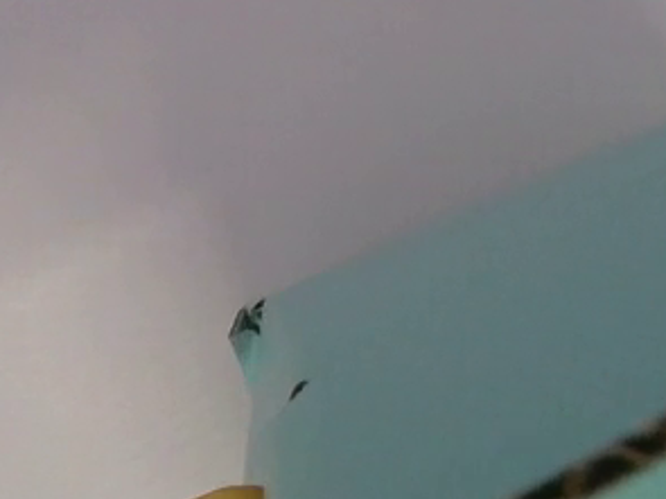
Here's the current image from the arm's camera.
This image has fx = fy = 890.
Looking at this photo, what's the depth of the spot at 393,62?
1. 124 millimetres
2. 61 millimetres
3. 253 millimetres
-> 3
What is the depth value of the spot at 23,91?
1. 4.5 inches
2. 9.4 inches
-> 2
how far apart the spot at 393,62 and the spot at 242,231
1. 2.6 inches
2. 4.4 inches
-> 1
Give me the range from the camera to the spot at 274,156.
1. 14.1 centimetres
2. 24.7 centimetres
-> 2
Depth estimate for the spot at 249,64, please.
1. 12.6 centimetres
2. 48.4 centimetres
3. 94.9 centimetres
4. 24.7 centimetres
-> 4
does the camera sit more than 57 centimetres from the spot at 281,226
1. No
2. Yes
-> 1
